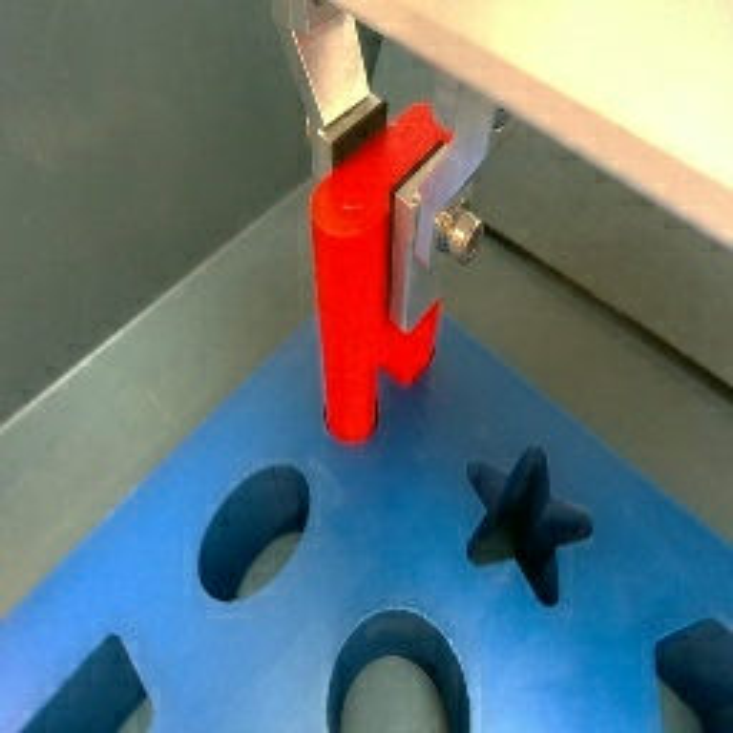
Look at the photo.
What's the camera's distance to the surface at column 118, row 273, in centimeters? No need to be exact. 27
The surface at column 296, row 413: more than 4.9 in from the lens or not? Yes.
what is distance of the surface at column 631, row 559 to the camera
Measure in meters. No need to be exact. 0.15
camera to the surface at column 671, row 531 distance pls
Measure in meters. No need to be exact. 0.16
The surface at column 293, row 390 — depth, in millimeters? 193
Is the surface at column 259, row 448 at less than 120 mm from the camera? No.
